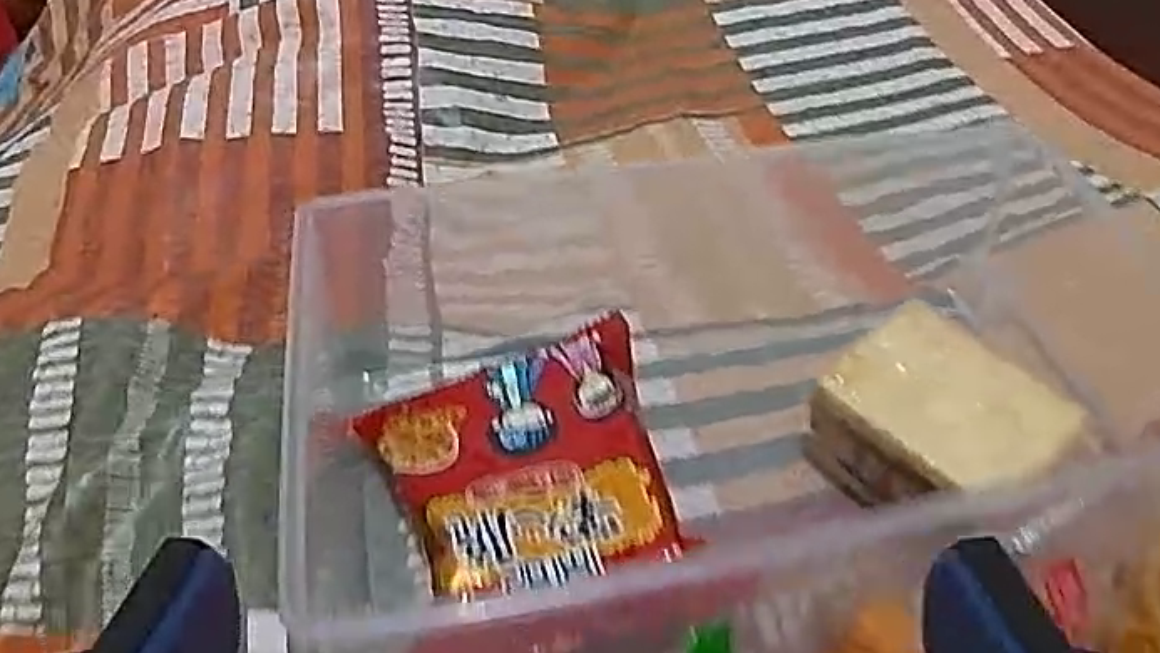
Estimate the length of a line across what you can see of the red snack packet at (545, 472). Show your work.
Real size ≈ 6.9 cm
Edges: (415, 525), (645, 432)
Size in the image = √((645 − 415)² + (525 − 432)²) = 248 px
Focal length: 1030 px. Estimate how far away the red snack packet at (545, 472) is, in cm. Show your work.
Depth = focal length × real size ÷ size in the image = 1030 × 6.9 ÷ 248 = 28.7 cm
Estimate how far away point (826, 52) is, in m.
0.595
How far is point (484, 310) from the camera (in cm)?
35.4
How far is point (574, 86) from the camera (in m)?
0.584
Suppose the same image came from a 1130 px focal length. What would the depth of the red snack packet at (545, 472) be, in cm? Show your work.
Depth = focal length × real size ÷ size in the image = 1130 × 6.9 ÷ 248 = 31.4 cm
